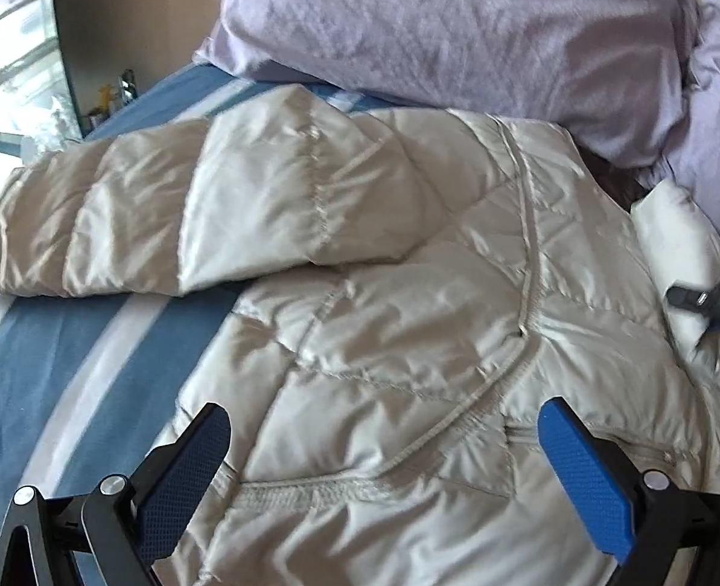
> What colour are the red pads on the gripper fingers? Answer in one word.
Blue
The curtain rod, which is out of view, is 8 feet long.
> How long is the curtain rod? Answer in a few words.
8 feet
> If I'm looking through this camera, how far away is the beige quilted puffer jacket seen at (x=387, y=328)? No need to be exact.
About 19 centimeters
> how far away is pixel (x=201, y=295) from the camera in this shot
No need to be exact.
About 21 centimeters
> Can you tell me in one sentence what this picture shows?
A shiny, pale quilted jacket is spread out on a bed with striped bedding and pillows, with two blue-padded gripper fingers in the foreground.
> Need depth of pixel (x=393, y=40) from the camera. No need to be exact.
About 33 centimeters
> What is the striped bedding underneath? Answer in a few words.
A quilted jacket
